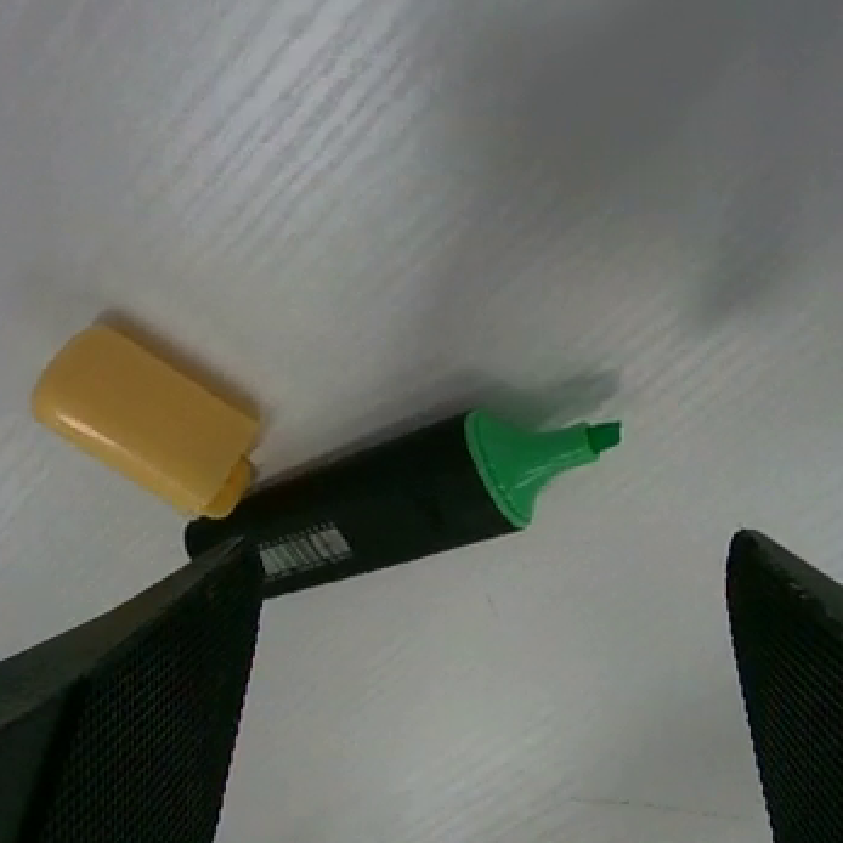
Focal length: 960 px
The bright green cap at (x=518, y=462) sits 4 centimetres from the gripper's fingertips.
